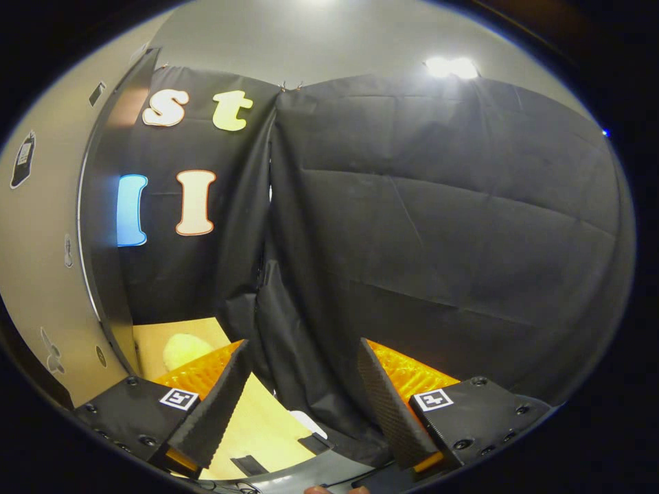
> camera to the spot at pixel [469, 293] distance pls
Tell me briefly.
The z-distance from the camera to the spot at pixel [469, 293] is 45.7 centimeters.
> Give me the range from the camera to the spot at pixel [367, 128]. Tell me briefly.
The z-distance from the camera to the spot at pixel [367, 128] is 61.1 centimeters.
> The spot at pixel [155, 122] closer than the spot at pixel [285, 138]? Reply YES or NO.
YES.
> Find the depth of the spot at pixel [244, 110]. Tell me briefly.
The spot at pixel [244, 110] has a depth from the camera of 76.2 centimeters.
